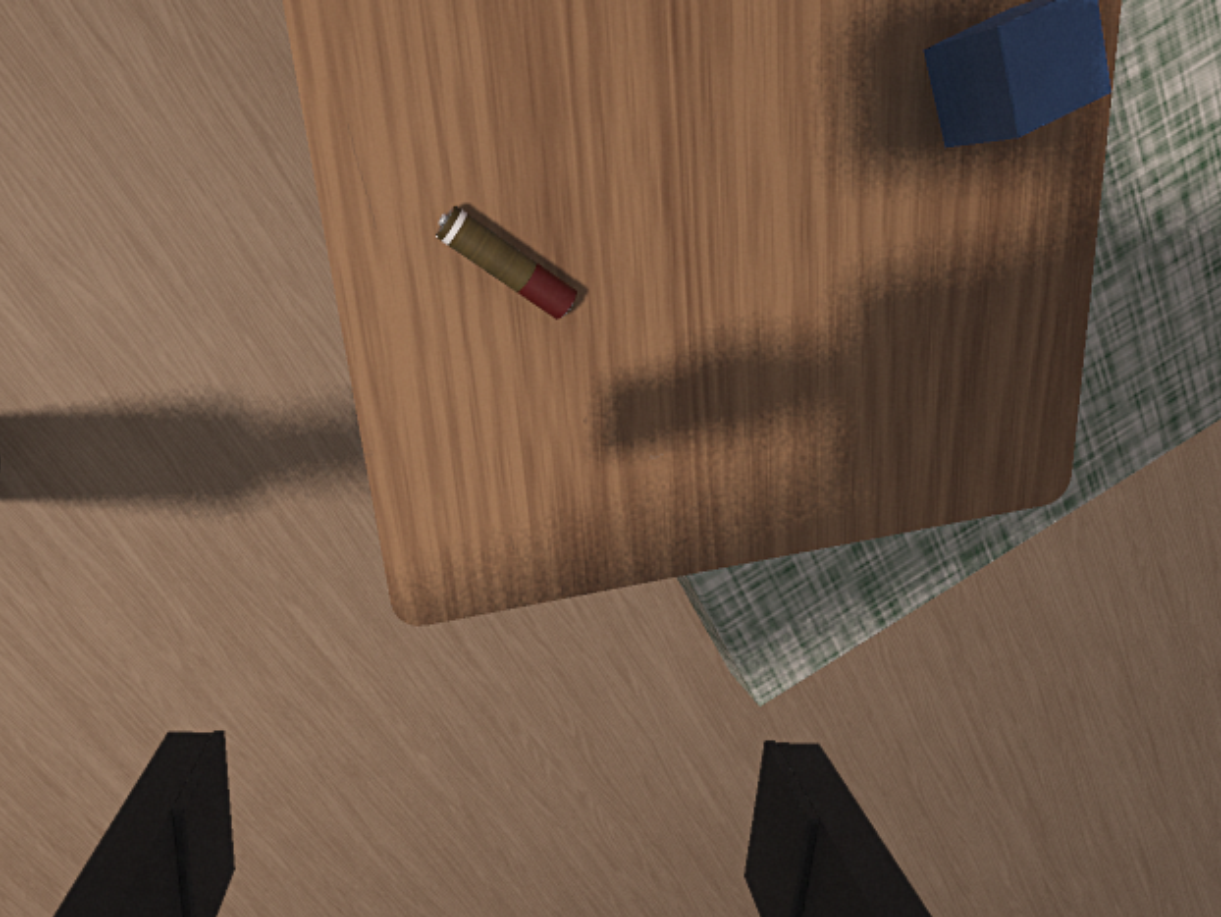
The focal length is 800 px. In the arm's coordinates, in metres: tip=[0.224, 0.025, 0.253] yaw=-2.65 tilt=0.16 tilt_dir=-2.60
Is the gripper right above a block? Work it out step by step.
Block: at (1017, 71)
Where the gripper would land: (410, 473)
Error right in the picture ≈ 0.164 m
Error up in the picture ≈ 0.121 m
Picture right, in the arm's axes = (cos(yaw), sin(yaw)) = (cos(-2.65), sin(-2.65)) = (-0.882, -0.472)
Picture up, in the arm's axes = (-sin(yaw), cos(yaw)) = (0.472, -0.882)
Move = error right * picture right + error up * picture up = 0.164 * (-0.882, -0.472) + 0.121 * (0.472, -0.882) = (-0.088, -0.184) m
New position = tip + move = (0.224, 0.025) + (-0.088, -0.184) = (0.136, -0.159) m
Distance to move = sqrt((-0.088)^2 + (-0.184)^2) = 0.204 m
Lined up (within 0.02 m)? 0.204 >= 0.02, so no
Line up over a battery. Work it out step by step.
Battery: at (505, 262)
Where the gripper would land: (410, 473)
Error right in the picture ≈ 0.026 m
Error up in the picture ≈ 0.065 m
Picture right, in the arm's axes = (cos(yaw), sin(yaw)) = (cos(-2.65), sin(-2.65)) = (-0.882, -0.472)
Picture up, in the arm's axes = (-sin(yaw), cos(yaw)) = (0.472, -0.882)
Move = error right * picture right + error up * picture up = 0.026 * (-0.882, -0.472) + 0.065 * (0.472, -0.882) = (0.008, -0.070) m
New position = tip + move = (0.224, 0.025) + (0.008, -0.070) = (0.232, -0.045) m
Distance to move = sqrt(0.008^2 + (-0.070)^2) = 0.070 m
Lined up before moving (within 0.02 m)? 0.070 >= 0.02, so no
